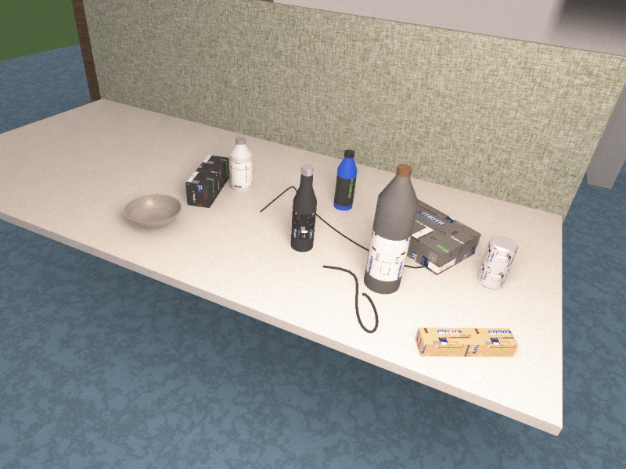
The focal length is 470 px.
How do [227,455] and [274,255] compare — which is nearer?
[274,255]

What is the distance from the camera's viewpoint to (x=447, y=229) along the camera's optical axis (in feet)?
4.064

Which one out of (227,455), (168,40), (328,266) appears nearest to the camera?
(328,266)

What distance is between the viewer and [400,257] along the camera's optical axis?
3.443ft

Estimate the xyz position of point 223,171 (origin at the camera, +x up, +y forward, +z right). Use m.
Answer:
(0.196, 1.451, -0.279)

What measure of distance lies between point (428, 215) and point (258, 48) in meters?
0.856

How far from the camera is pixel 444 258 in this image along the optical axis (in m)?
1.154

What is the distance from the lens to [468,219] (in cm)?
142.1

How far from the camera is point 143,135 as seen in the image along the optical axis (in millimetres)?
1759

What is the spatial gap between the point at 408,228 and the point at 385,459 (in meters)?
0.889

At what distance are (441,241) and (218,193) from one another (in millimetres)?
681

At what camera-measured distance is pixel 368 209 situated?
1.428 metres

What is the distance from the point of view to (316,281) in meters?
1.126

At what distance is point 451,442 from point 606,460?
1.695ft

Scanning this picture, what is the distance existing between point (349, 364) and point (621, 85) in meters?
1.269

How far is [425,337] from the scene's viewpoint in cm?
94.5

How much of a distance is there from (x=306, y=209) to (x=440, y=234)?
36.2cm

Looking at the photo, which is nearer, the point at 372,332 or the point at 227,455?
the point at 372,332

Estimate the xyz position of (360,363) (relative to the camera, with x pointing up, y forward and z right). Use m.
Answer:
(-0.504, 1.825, 0.185)

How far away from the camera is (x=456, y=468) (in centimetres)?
149.5

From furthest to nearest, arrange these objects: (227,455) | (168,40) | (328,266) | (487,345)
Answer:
(168,40) > (227,455) > (328,266) > (487,345)

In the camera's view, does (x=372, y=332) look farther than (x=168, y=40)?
No

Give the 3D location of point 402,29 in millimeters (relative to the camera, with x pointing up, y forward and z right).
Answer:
(619, 1405, 270)
